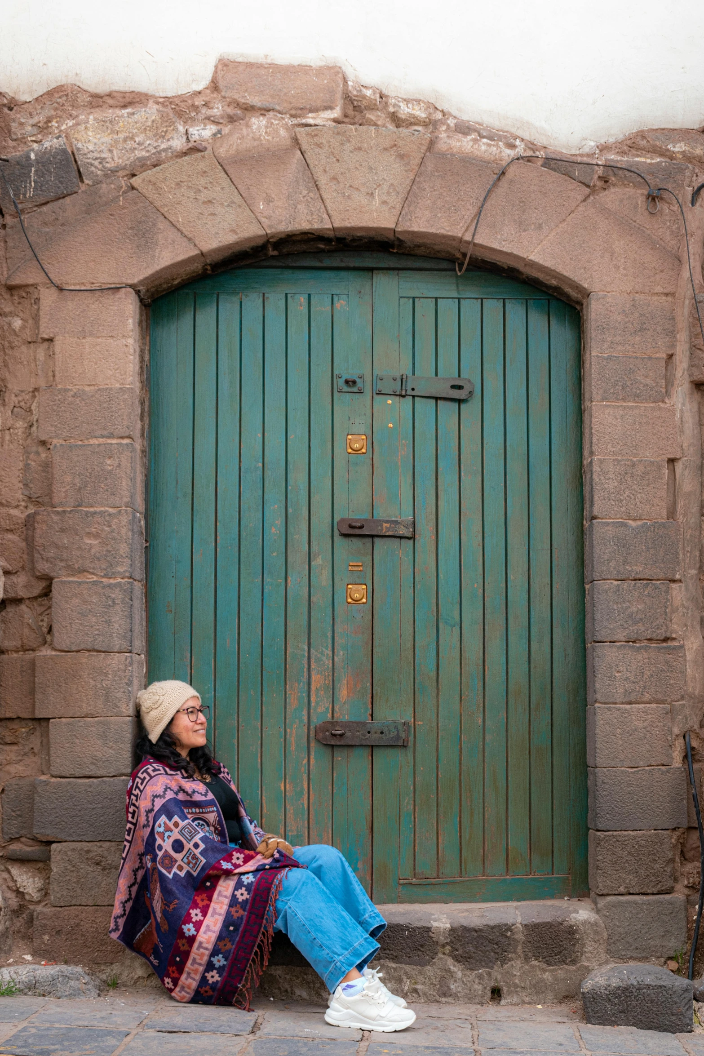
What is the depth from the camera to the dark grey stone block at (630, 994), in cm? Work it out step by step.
Edge pixels: (580, 989), (693, 1000)
Physical size across the view ~ 38.0 cm
Size in the image = sqrt((693 - 580)**2 + (1000 - 989)**2) = 114 px
Focal length ~ 970 px
Depth = focal length * physical size / size in the image = 970 * 38.0 / 114 = 323.3 cm
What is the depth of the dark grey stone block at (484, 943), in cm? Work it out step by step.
Edge pixels: (449, 947), (518, 943)
Physical size across the view ~ 25.7 cm
Size in the image = sqrt((518 - 449)**2 + (947 - 943)**2) = 69 px
Depth = focal length * physical size / size in the image = 970 * 25.7 / 69 = 361.3 cm
